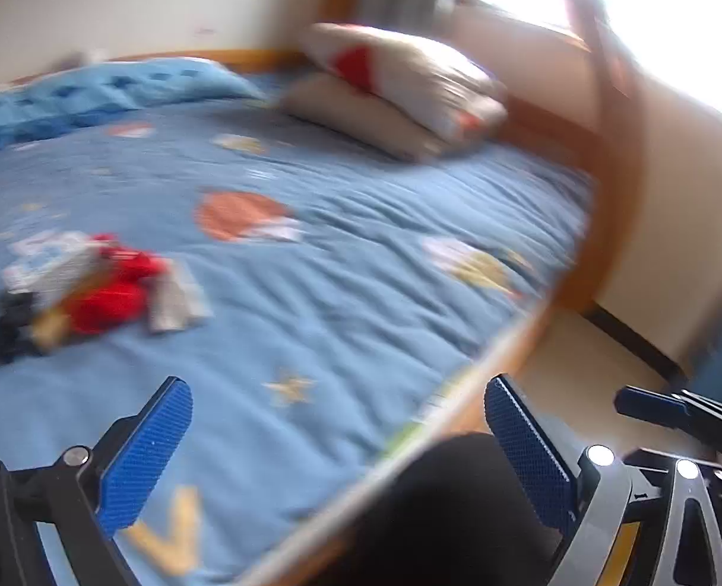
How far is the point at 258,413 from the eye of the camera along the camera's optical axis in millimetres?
276

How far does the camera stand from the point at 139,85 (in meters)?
0.833

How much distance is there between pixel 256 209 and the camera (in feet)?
1.714

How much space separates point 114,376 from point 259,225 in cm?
30.1

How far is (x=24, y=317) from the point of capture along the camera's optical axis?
226 mm

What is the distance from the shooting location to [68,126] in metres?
0.714

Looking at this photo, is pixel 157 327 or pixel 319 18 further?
pixel 319 18

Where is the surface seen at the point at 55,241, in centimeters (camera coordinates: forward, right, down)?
(31.6, -35.8, -5.8)

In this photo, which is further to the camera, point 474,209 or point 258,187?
point 474,209

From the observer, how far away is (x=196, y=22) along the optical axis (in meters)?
0.991

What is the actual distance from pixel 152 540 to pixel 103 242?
1.113ft

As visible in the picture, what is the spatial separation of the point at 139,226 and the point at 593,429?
1.131 meters

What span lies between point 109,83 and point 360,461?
45.52 inches

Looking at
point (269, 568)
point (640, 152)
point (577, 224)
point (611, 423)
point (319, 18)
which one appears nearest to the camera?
point (269, 568)

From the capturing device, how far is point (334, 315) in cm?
38.3

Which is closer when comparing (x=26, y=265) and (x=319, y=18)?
(x=26, y=265)

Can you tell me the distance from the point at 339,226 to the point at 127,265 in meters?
0.304

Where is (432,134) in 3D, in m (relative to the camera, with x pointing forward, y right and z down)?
(0.807, 0.175, -0.377)

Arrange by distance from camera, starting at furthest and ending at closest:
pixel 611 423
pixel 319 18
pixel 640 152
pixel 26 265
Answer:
pixel 319 18 → pixel 611 423 → pixel 640 152 → pixel 26 265

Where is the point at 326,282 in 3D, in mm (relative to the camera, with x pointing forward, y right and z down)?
(418, -39, -12)

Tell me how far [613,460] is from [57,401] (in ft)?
1.151

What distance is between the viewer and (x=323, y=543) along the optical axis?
0.237 m

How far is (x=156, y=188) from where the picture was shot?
0.533 m
